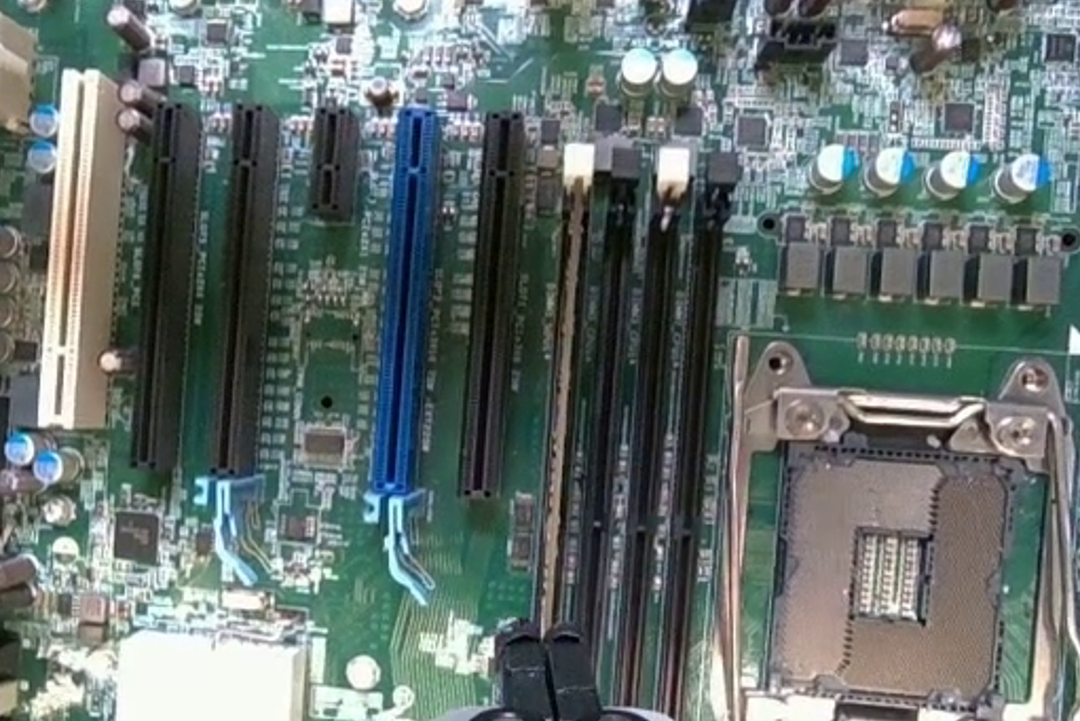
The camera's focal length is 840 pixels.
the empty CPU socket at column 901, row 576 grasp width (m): 0.05
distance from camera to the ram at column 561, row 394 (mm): 198
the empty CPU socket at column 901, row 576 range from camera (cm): 19
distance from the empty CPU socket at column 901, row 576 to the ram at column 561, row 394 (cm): 9
